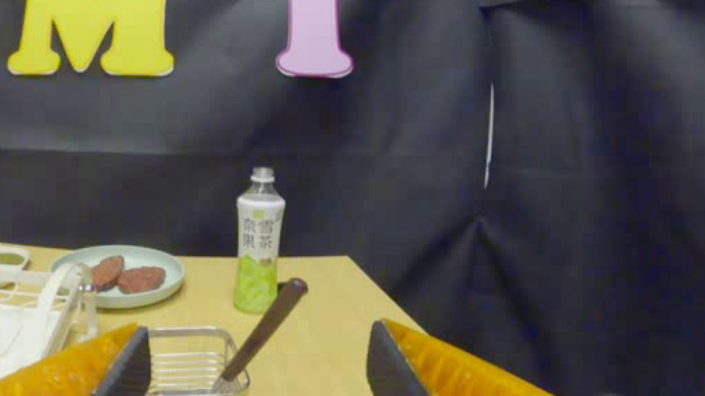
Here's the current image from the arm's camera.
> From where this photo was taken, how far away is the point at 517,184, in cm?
Roughly 91.5 cm.
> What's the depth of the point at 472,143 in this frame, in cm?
Depth: 99.6 cm.
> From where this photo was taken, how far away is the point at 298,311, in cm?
Around 57.4 cm.
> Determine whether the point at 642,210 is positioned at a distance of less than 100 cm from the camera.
yep
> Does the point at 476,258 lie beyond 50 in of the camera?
nope
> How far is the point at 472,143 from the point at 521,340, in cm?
Best guess: 52.7 cm.
